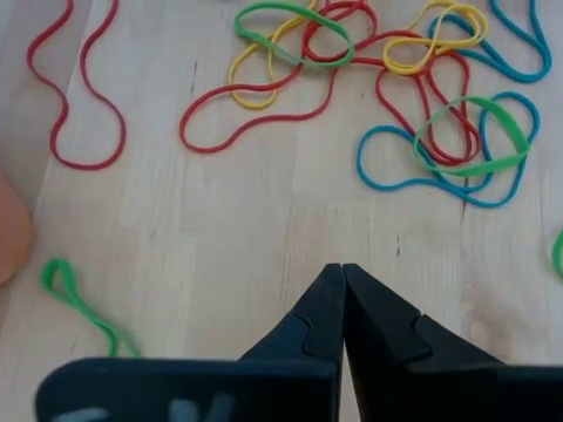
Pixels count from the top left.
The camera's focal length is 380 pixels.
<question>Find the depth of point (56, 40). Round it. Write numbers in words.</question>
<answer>Twenty-four centimetres</answer>
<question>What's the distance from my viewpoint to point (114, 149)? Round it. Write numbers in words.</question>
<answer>Twenty-two centimetres</answer>
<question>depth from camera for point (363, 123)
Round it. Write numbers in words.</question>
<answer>Twenty-two centimetres</answer>
